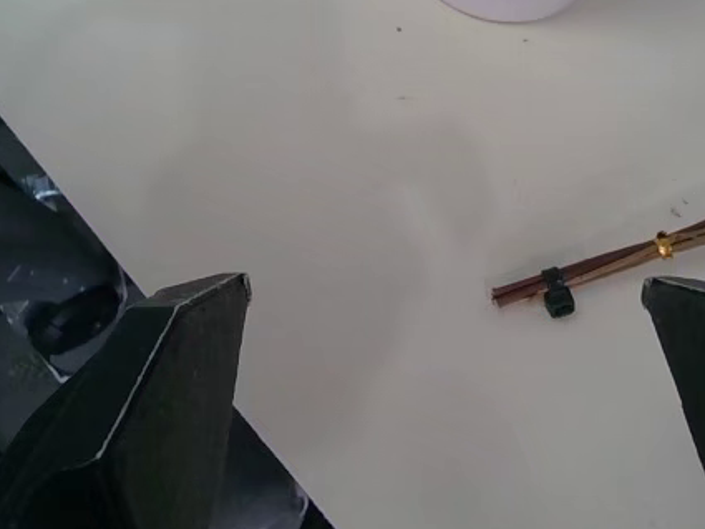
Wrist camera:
**Question:** How far is the point at (311, 458) located from the point at (294, 97)? (Unit: millimeters) Leave out the unit.
**Answer:** 130

**Question:** From this vantage point, how far off is the point at (525, 22)? (Unit: millimeters) Leave out the unit.
**Answer:** 259

**Question:** Estimate how far from the lens the point at (377, 428) is. (Unit: millimeters) Leave out the unit.
**Answer:** 201

**Question:** whats closer to the camera the point at (311, 458) or the point at (294, 97)
**Answer:** point at (311, 458)

